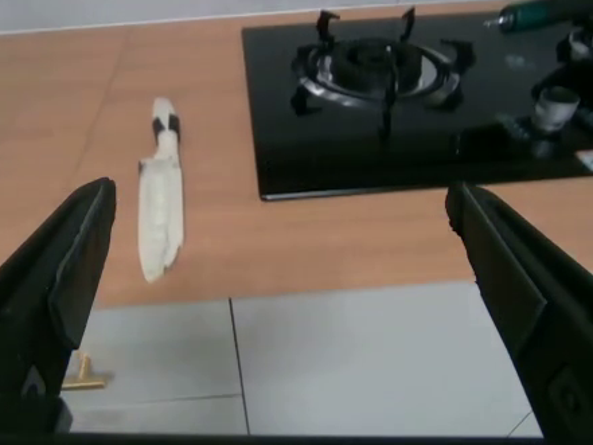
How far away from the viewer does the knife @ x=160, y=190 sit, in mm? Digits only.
434
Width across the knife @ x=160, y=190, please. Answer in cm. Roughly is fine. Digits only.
4
